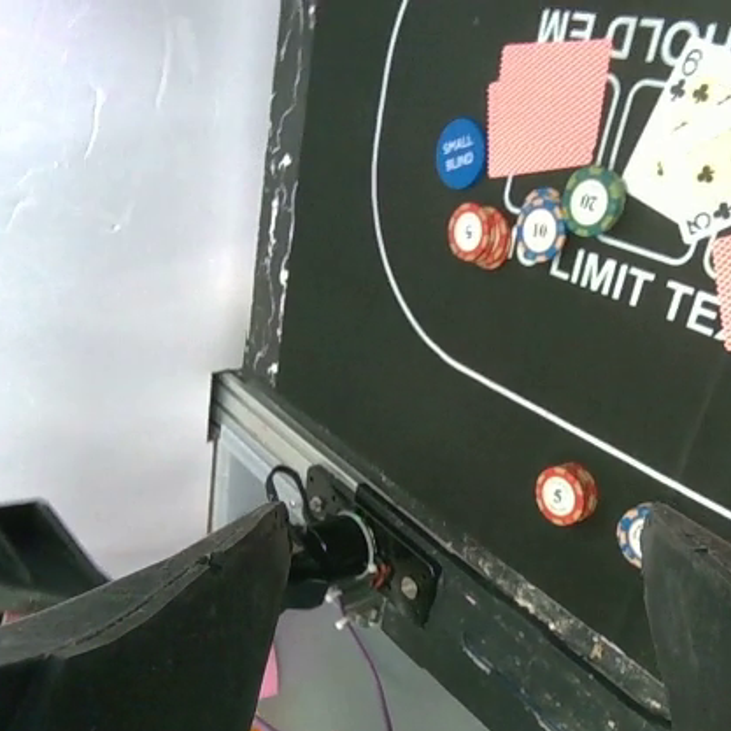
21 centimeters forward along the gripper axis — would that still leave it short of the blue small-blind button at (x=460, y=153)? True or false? true
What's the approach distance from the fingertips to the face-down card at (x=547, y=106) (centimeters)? 37 centimeters
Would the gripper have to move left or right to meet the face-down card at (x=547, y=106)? right
